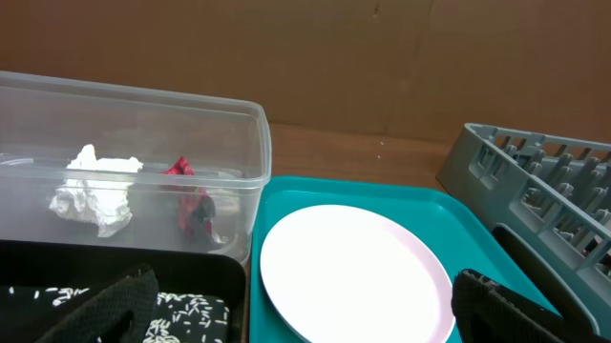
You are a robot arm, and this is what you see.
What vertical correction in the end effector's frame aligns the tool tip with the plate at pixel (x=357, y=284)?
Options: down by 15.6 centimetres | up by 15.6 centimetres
down by 15.6 centimetres
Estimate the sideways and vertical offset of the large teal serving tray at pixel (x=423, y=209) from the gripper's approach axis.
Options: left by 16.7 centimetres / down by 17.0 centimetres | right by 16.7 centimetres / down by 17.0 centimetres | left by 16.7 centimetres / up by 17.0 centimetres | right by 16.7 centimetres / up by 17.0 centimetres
right by 16.7 centimetres / down by 17.0 centimetres
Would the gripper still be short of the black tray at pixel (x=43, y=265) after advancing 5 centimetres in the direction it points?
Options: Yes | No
Yes
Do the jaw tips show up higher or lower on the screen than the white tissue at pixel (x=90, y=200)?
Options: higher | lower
lower
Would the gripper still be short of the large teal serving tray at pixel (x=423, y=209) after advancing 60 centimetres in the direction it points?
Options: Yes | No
No
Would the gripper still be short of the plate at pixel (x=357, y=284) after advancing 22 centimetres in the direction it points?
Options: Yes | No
No
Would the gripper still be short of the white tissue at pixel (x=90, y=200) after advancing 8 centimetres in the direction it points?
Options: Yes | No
Yes
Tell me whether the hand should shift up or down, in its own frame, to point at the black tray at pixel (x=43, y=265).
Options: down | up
down
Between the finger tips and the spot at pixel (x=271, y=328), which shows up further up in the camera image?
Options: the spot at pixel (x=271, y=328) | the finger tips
the finger tips
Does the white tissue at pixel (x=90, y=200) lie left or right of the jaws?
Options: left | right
left
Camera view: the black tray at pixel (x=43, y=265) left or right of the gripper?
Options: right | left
left
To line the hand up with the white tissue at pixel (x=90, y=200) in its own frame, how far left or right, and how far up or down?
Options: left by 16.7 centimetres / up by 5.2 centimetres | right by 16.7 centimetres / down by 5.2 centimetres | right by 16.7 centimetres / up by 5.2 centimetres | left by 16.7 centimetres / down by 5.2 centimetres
left by 16.7 centimetres / down by 5.2 centimetres
